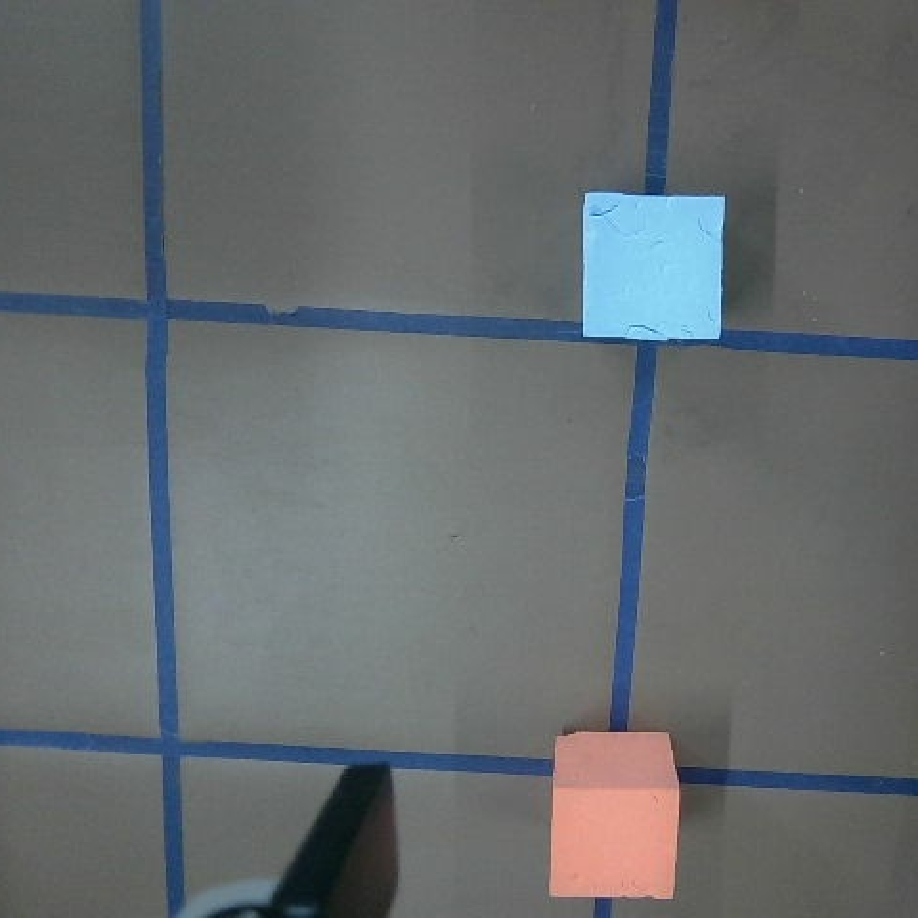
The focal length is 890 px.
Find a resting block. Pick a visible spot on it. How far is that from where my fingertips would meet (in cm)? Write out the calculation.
Where the fingertips would meet: at (658, 779), depth ≈ 16.0 cm
Resting block: at (616, 779), depth ≈ 43.4 cm
Forward = object depth - fingertip depth = 43.4 - 16.0 = 27.4 cm
Right of the fingertips ≈ 0.0 cm
Down from the fingertips ≈ 9.9 cm
Total distance = sqrt(forward^2 + right^2 + down^2) = sqrt(27.4^2 + 0.0^2 + 9.9^2) = 29.1 cm
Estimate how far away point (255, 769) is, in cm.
49.2
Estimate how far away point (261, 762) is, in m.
0.491
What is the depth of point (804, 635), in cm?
47.5
